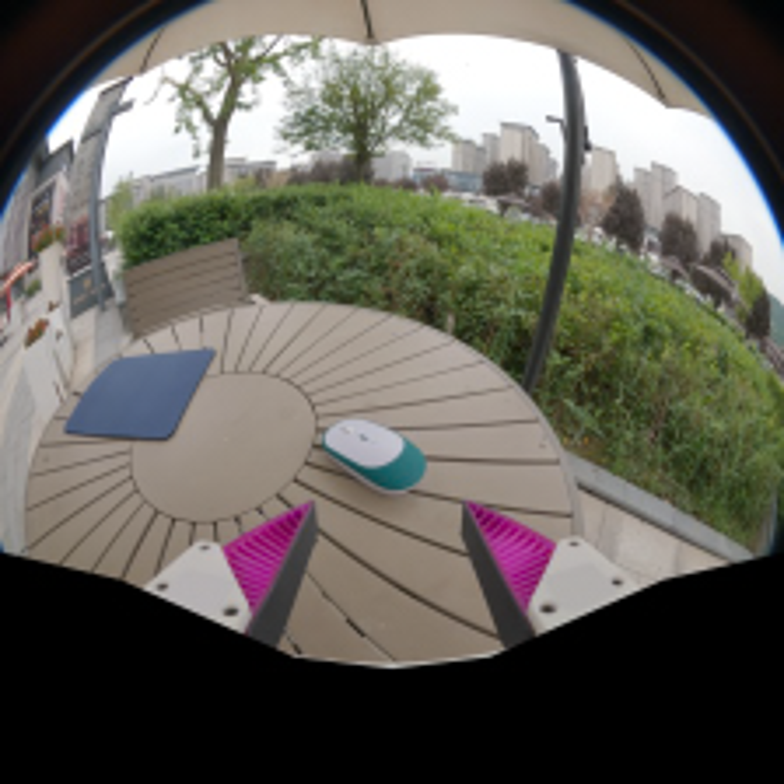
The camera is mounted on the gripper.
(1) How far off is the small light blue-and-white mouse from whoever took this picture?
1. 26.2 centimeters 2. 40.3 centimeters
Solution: 1.
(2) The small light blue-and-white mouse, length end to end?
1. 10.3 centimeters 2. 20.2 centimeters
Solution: 1.
